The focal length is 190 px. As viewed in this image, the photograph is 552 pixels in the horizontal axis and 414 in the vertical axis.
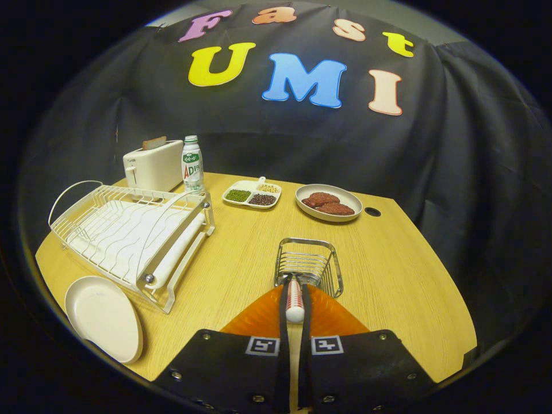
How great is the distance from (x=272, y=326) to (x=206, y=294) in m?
0.216

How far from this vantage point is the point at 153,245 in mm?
316

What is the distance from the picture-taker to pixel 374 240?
0.402 m

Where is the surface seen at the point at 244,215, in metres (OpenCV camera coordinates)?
(-0.082, 0.026, 0.478)

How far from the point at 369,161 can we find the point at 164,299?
91.0 centimetres

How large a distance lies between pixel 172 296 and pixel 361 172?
2.842 ft

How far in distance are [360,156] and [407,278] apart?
66.1 cm

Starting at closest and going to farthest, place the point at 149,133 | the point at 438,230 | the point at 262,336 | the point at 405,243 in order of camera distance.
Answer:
the point at 262,336 < the point at 405,243 < the point at 438,230 < the point at 149,133

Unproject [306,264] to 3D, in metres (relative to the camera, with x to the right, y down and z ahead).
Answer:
(0.054, 0.121, 0.324)

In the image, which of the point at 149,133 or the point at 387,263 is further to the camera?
the point at 149,133

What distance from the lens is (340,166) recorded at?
2.638ft

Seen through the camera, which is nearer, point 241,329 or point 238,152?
point 241,329

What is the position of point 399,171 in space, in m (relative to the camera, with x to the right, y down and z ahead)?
(0.584, -0.204, 0.750)

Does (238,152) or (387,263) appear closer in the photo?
(387,263)

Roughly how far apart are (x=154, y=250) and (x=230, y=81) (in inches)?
32.01

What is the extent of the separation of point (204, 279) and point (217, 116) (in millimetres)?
774

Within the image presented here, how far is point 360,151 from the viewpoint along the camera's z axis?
0.756m

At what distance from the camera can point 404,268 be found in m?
0.306

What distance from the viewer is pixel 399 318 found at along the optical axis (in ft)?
0.642

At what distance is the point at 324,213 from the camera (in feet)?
1.576

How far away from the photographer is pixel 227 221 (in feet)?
1.479

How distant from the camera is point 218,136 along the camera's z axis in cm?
78.1

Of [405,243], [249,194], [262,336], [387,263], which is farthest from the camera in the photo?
[249,194]
